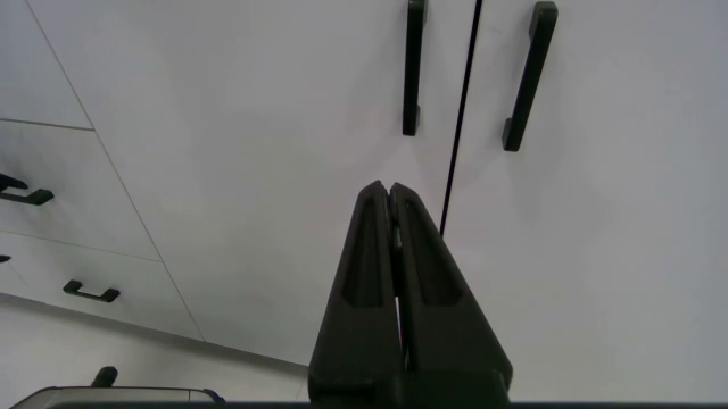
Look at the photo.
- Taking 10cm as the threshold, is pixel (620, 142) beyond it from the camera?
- Yes.
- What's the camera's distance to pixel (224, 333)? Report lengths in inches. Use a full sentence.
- Measured from the camera, pixel (224, 333) is 24.1in away.
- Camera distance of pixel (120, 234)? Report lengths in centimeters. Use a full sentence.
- From the viewpoint of this photo, pixel (120, 234) is 51.8cm away.
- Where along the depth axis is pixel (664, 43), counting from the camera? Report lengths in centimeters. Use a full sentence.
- From the lens, pixel (664, 43) is about 22.8cm away.
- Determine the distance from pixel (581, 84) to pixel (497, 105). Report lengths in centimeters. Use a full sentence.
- Pixel (581, 84) and pixel (497, 105) sit about 5.5cm from each other.
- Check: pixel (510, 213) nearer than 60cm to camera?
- Yes.
